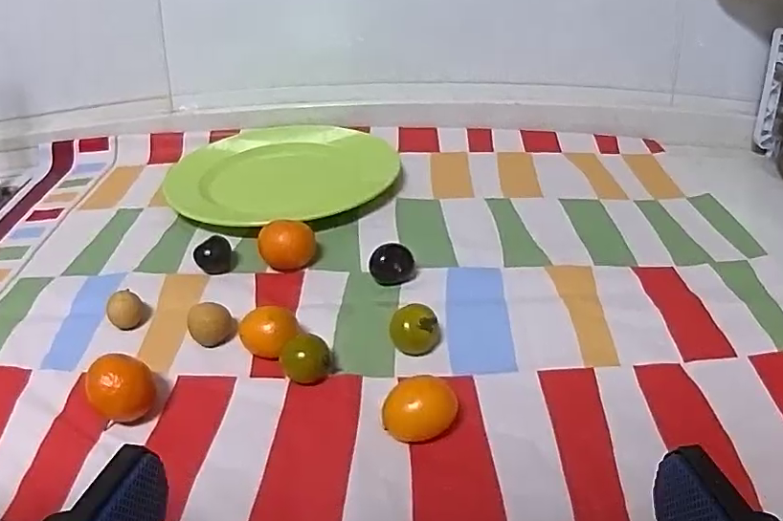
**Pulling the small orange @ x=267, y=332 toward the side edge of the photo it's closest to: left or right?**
Left

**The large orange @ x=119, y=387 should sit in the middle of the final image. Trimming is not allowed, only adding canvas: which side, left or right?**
Left

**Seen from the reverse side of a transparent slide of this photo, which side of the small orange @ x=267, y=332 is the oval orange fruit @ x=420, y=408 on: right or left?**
Left

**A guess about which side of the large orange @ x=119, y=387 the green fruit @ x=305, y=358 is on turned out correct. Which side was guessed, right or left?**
Right

